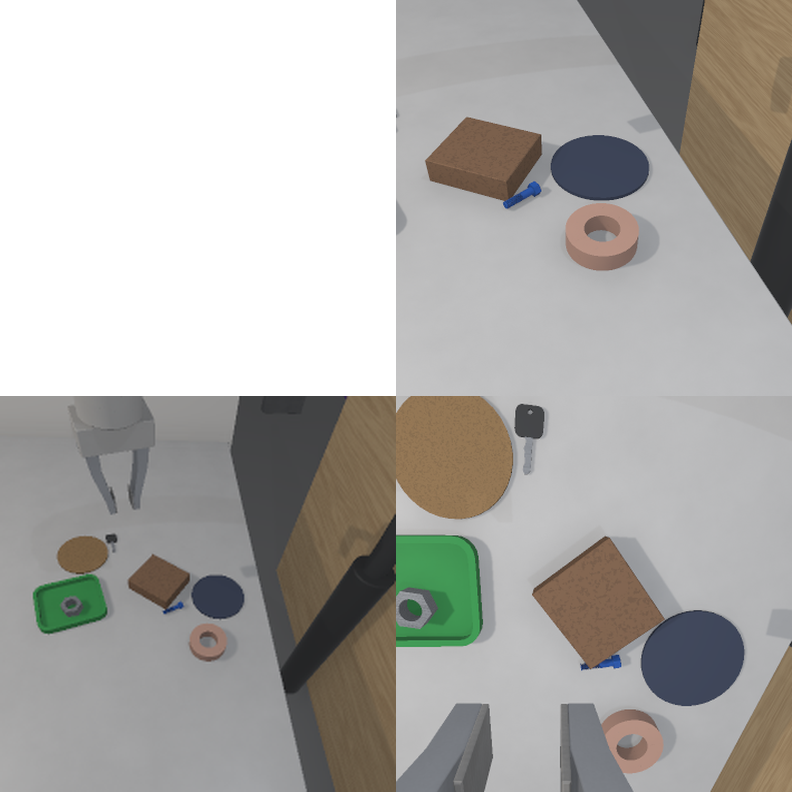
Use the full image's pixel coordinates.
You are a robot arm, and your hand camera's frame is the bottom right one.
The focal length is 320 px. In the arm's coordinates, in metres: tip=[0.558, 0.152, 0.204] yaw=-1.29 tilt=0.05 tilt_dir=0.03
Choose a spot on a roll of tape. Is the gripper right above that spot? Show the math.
Roll of tape: pixel (638, 752)
Going straight down, the gripper lands at: (543, 599)
Gap right in the picture ≈ 0.101 m
Gap up in the picture ≈ -0.171 m
Picture right, in the arm's axes = (cos(yaw), sin(yaw)) = (cos(-1.29), sin(-1.29)) = (0.277, -0.961)
Picture up, in the arm's axes = (-sin(yaw), cos(yaw)) = (0.961, 0.277)
Move = gap right × picture right + gap up × picture up = 0.101 × (0.277, -0.961) + (-0.171) × (0.961, 0.277) = (-0.136, -0.144) m
Goal = tip + move = (0.558, 0.152) + (-0.136, -0.144) = (0.422, 0.008) m
Length of the move = √((-0.136)² + (-0.144)²) = 0.198 m
Lined up (within 0.02 m)? 0.198 ≥ 0.02, so no
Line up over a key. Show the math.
Key: pixel (529, 428)
Going straight down, the gripper lands at: (543, 599)
Gap right in the picture ≈ -0.011 m
Gap up in the picture ≈ 0.136 m
Picture right, in the arm's axes = (cos(yaw), sin(yaw)) = (cos(-1.29), sin(-1.29)) = (0.277, -0.961)
Picture up, in the arm's axes = (-sin(yaw), cos(yaw)) = (0.961, 0.277)
Move = gap right × picture right + gap up × picture up = -0.011 × (0.277, -0.961) + 0.136 × (0.961, 0.277) = (0.128, 0.048) m
Goal = tip + move = (0.558, 0.152) + (0.128, 0.048) = (0.686, 0.200) m
Length of the move = √(0.128² + 0.048²) = 0.137 m
Already lined up (within 0.02 m)? 0.137 ≥ 0.02, so no
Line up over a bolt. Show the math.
Bolt: pixel (608, 662)
Going straight down, the gripper lands at: (543, 599)
Gap right in the picture ≈ 0.063 m
Gap up in the picture ≈ -0.068 m
Picture right, in the arm's axes = (cos(yaw), sin(yaw)) = (cos(-1.29), sin(-1.29)) = (0.277, -0.961)
Picture up, in the arm's axes = (-sin(yaw), cos(yaw)) = (0.961, 0.277)
Move = gap right × picture right + gap up × picture up = 0.063 × (0.277, -0.961) + (-0.068) × (0.961, 0.277) = (-0.048, -0.079) m
Goal = tip + move = (0.558, 0.152) + (-0.048, -0.079) = (0.510, 0.073) m
Length of the move = √((-0.048)² + (-0.079)²) = 0.092 m
Already lined up (within 0.02 m)? 0.092 ≥ 0.02, so no
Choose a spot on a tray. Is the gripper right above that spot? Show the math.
Tray: pixel (404, 568)
Going straight down, the gripper lands at: (543, 599)
Gap right in the picture ≈ -0.125 m
Gap up in the picture ≈ 0.021 m
Picture right, in the arm's axes = (cos(yaw), sin(yaw)) = (cos(-1.29), sin(-1.29)) = (0.277, -0.961)
Picture up, in the arm's axes = (-sin(yaw), cos(yaw)) = (0.961, 0.277)
Move = gap right × picture right + gap up × picture up = -0.125 × (0.277, -0.961) + 0.021 × (0.961, 0.277) = (-0.014, 0.126) m
Goal = tip + move = (0.558, 0.152) + (-0.014, 0.126) = (0.544, 0.278) m
Length of the move = √((-0.014)² + 0.126²) = 0.127 m
Lined up (within 0.02 m)? 0.127 ≥ 0.02, so no
